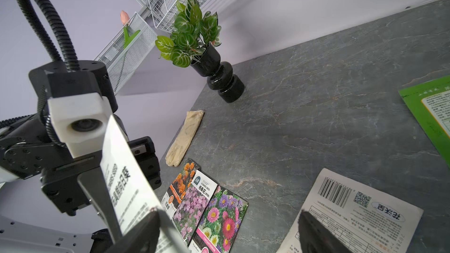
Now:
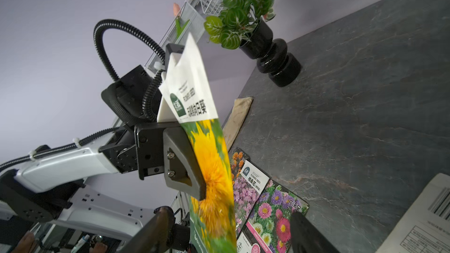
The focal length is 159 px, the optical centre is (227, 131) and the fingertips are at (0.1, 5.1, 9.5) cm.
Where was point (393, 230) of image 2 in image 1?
[299, 211]
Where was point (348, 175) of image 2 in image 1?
[275, 175]
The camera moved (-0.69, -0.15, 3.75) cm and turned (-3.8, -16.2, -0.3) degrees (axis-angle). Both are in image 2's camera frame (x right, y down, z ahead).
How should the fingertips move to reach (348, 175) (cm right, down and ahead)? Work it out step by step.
In image 1: (275, 175)
Lens distortion: small
With the camera's turn undone = (275, 175) rotated by (3.8, 16.2, 0.3) degrees = (329, 169)
Parallax in x = 329 - 348 = -19 px
Pixels from centre = 329 - 227 = 102 px
Depth = (focal length * move right - pixels from centre * move ahead) / parallax = (159 * (-0.69) - 102 * 3.75) / (-19) = (-109.71 - 382.5) / (-19) = -492.21 / (-19) = 25.9 cm
Right of the camera ≈ 19.8 cm
Down from the camera ≈ 6.7 cm
Offset = (right, down, depth) - fingertips = (19.8, 6.7, 25.9) - (0.1, 5.1, 9.5) = (19.7, 1.6, 16.4) cm
Would the fingertips close on that exact spot? no
